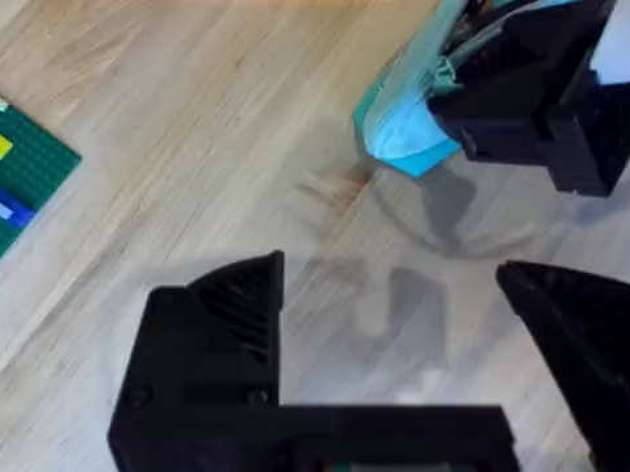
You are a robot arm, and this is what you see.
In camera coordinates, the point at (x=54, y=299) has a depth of 361 mm.
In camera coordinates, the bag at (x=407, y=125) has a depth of 336 mm.
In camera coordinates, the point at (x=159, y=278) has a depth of 369 mm.
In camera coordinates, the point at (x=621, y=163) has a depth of 250 mm.
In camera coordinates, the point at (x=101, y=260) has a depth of 368 mm.
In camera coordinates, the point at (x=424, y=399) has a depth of 373 mm.
